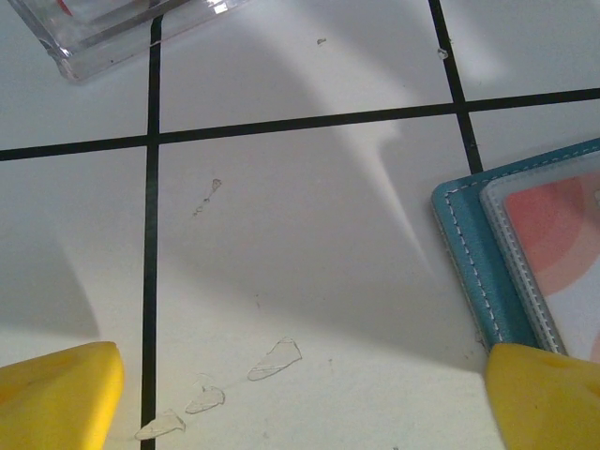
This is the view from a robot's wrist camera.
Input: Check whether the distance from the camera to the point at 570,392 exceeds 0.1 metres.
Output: no
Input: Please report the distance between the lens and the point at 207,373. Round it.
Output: 0.10 metres
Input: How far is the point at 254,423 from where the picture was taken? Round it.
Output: 0.10 metres
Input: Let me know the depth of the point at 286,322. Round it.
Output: 0.10 metres
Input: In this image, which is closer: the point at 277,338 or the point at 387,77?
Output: the point at 277,338
